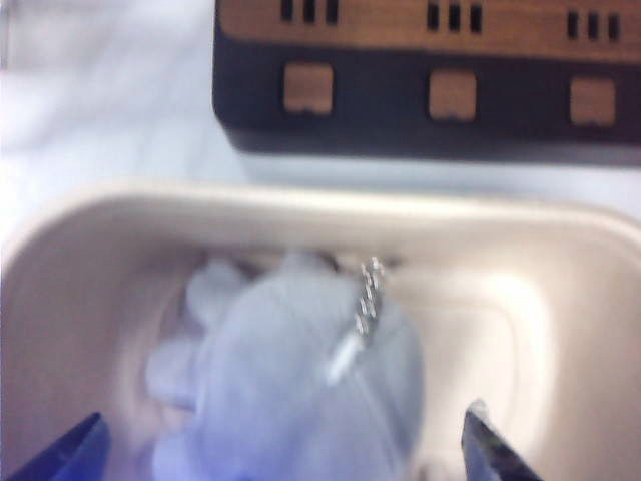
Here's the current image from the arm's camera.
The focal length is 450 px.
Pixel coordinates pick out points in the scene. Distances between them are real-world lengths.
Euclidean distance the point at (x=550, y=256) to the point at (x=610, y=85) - 2 in
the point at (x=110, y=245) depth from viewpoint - 5 in
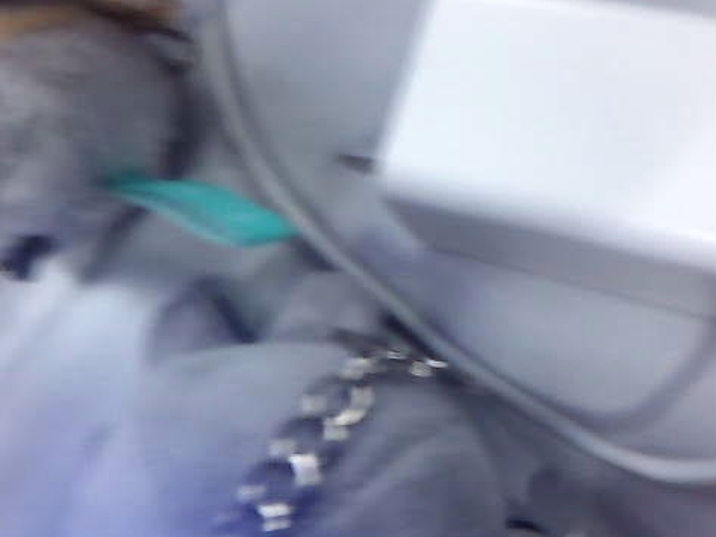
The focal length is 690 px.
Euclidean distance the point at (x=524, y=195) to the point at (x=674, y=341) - 2 in
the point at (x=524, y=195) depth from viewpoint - 3 in
